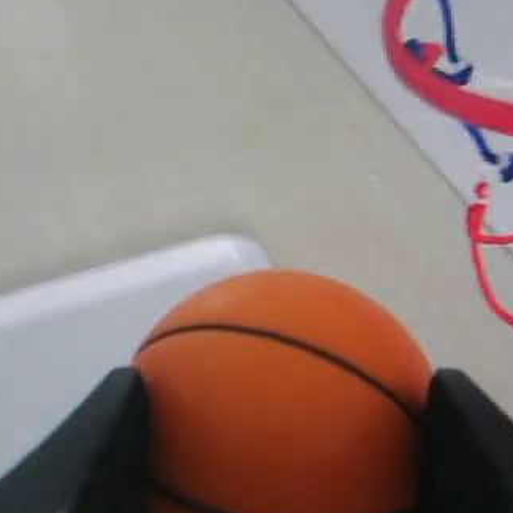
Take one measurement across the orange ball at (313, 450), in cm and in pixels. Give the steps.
Physical size ≈ 3.9 cm
Edge pixels: (154, 450), (418, 450)
Size in the image = 418 − 154 = 264 px
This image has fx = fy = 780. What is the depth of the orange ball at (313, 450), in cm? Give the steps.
Distance from the camera = focal length × physical size / size in the image = 780 × 3.9 / 264 = 11.5 cm
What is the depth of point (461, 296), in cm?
41.7
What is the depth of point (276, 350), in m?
0.12
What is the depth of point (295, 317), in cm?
12.1
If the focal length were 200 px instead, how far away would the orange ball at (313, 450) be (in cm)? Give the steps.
Distance from the camera = focal length × physical size / size in the image = 200 × 3.9 / 264 = 3.0 cm
